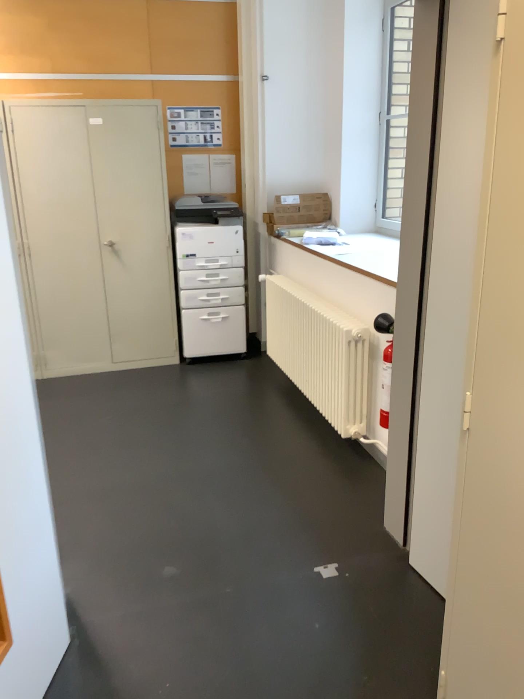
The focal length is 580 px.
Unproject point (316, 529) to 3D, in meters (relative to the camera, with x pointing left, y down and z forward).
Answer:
(-0.23, 0.79, 2.46)

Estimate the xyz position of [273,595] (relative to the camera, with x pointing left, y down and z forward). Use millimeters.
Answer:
(-43, 909, 2100)

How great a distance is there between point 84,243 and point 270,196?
143cm

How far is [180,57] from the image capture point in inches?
173

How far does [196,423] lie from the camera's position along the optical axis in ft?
11.5

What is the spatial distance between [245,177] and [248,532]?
301 cm

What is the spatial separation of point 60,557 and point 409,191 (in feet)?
6.24

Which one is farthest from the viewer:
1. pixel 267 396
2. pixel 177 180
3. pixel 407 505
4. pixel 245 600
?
pixel 177 180

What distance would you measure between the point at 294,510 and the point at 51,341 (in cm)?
246

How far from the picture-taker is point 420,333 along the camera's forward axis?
80.4 inches

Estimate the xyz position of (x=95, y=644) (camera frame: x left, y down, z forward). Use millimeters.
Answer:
(538, 984, 1904)

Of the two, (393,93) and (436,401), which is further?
(393,93)

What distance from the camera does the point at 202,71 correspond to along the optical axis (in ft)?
14.6

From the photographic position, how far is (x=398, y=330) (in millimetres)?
2215

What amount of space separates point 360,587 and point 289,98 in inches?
137

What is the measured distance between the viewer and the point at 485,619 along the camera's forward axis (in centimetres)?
131

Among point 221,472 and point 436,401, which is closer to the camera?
point 436,401

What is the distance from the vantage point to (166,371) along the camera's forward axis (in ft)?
14.4

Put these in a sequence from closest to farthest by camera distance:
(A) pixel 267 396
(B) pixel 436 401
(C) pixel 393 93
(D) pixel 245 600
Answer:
(B) pixel 436 401 < (D) pixel 245 600 < (A) pixel 267 396 < (C) pixel 393 93

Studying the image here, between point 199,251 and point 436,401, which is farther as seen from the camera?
point 199,251

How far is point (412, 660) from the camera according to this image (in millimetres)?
1827

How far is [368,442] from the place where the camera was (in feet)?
9.60

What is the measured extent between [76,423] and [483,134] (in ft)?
9.79
